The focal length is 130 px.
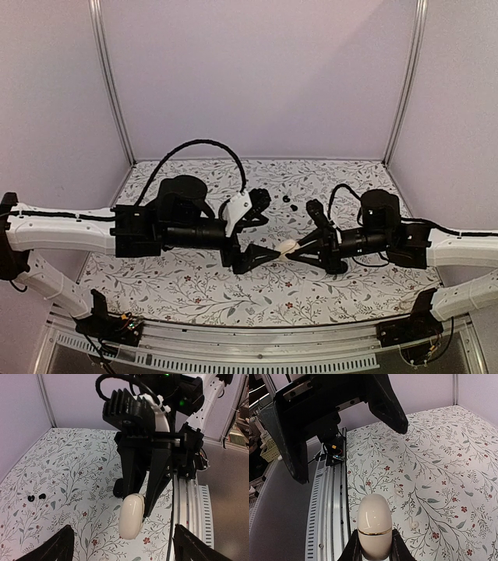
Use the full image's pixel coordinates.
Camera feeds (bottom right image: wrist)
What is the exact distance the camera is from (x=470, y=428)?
463 mm

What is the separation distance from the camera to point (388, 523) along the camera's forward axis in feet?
0.235

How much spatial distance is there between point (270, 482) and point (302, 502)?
32.4cm

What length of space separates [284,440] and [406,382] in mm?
724

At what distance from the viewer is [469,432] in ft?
1.467

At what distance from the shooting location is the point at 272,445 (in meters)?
0.827

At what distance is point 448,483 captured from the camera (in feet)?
1.042

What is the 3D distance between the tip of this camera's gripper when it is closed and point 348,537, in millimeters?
227

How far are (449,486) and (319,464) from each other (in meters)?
0.485

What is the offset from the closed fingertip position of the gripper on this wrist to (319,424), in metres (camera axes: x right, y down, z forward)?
(-0.062, -0.100, 0.043)

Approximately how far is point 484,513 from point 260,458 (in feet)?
12.867

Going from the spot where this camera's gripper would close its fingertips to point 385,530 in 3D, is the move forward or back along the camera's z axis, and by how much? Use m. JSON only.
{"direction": "back", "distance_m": 0.025}

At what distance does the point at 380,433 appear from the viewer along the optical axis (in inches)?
22.91

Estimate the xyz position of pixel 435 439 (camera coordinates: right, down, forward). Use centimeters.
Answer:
(23.4, -10.6, 46.4)

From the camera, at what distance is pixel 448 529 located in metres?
0.236

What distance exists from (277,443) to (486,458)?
0.516 meters

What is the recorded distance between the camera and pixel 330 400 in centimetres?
12.6

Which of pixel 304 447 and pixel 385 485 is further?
pixel 385 485

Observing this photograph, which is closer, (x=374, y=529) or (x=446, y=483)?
(x=374, y=529)

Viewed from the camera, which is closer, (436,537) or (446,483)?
(436,537)

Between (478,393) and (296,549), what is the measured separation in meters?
1.003

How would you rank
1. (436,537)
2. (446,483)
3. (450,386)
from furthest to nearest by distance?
(450,386), (446,483), (436,537)

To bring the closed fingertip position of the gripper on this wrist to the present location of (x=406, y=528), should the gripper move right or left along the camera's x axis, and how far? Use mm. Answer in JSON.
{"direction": "right", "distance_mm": 70}

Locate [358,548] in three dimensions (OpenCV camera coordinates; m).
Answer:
(-0.010, 0.053, 0.075)

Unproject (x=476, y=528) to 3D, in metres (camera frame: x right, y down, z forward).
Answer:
(0.229, 0.137, 0.211)

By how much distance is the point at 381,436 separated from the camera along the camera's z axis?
0.560m

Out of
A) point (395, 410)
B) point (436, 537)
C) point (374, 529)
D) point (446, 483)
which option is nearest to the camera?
point (374, 529)
